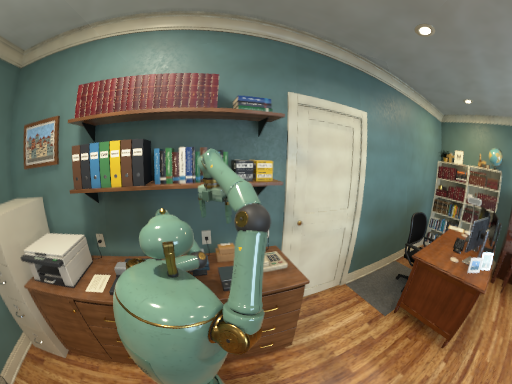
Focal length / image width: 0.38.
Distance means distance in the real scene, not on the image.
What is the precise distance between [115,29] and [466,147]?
5419 mm

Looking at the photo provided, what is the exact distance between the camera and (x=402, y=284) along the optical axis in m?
1.907

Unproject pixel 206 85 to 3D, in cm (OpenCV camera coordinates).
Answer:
(-31.5, -67.8, 107.1)

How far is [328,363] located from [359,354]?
12.04 inches

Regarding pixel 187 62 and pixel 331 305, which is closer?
pixel 187 62

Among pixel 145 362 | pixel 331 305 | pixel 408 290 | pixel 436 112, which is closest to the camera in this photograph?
pixel 145 362

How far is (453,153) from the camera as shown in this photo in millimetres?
2382

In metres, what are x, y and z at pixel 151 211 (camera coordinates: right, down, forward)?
(-0.793, 0.148, 1.311)

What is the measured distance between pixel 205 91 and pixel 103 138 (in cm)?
85.3

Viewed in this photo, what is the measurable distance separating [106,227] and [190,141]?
38.57 inches

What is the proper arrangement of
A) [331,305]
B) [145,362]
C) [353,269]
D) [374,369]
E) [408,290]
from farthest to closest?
[353,269]
[331,305]
[408,290]
[374,369]
[145,362]

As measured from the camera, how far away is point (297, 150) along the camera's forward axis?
1589mm

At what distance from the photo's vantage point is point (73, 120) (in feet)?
2.563

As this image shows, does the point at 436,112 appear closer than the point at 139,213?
No

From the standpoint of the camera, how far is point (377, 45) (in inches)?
48.13

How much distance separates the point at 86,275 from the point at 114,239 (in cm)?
40.3

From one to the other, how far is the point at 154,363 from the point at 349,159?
6.852ft

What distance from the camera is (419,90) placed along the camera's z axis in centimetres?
185.9

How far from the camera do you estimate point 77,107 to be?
801 millimetres

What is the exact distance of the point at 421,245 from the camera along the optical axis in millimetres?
2884

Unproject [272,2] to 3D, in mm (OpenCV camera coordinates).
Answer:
(121, -1391, 922)

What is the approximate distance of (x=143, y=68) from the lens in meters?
1.072

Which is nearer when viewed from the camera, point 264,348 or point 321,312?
point 264,348
